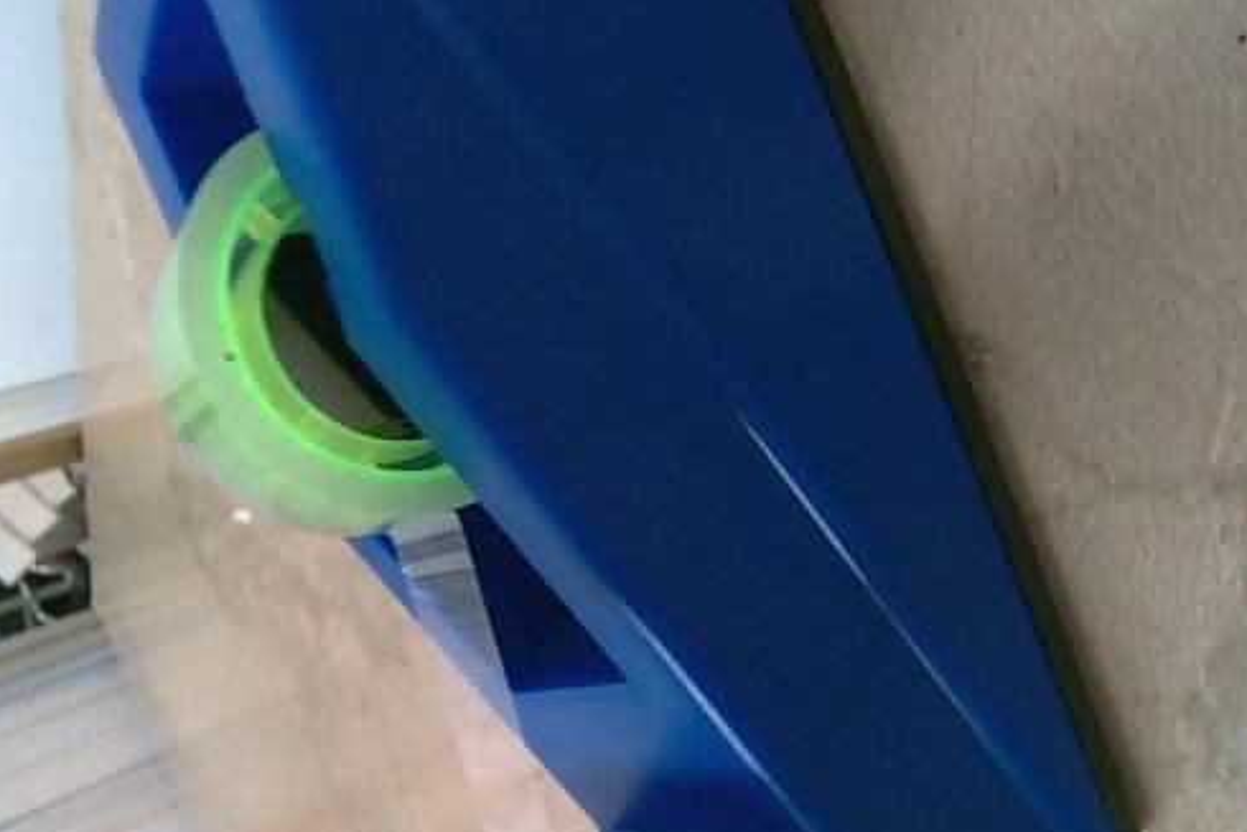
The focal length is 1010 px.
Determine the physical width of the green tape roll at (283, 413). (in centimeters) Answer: approximately 2.0 centimeters
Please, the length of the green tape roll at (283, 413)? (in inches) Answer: approximately 1.4 inches
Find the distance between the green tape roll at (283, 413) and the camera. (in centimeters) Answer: approximately 9.6 centimeters
